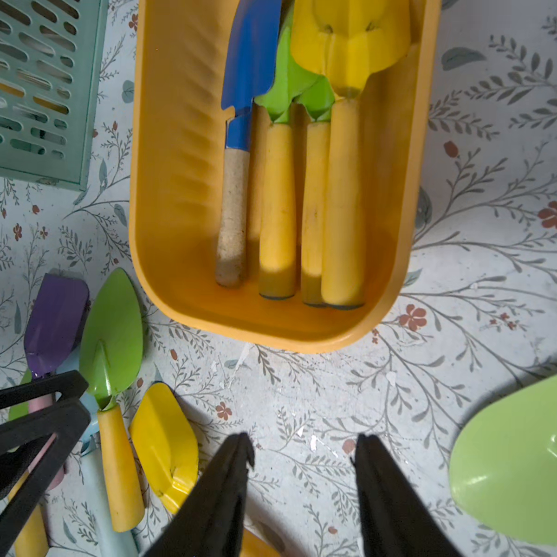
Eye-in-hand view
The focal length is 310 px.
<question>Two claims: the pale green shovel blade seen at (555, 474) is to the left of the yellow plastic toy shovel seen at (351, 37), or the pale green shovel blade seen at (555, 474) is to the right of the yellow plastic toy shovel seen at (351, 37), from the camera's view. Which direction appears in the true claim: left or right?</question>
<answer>Right.</answer>
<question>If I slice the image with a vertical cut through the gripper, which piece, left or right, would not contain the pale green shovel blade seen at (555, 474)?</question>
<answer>Left.</answer>
